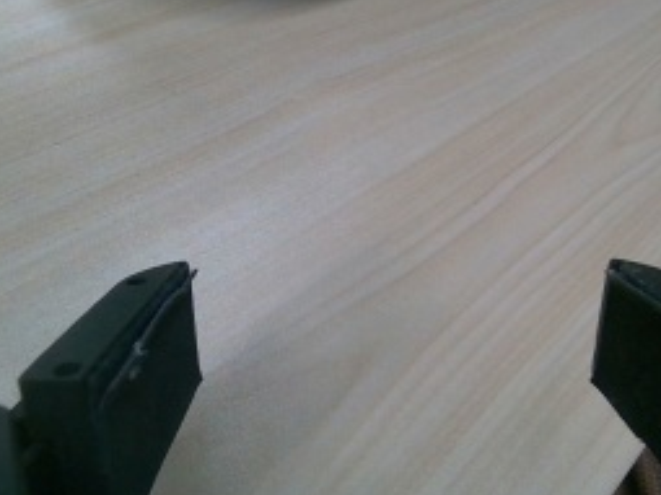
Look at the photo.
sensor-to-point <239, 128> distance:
7 in
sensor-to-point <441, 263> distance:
7 in
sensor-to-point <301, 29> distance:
8 in
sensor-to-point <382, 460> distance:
5 in
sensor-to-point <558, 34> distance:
9 in
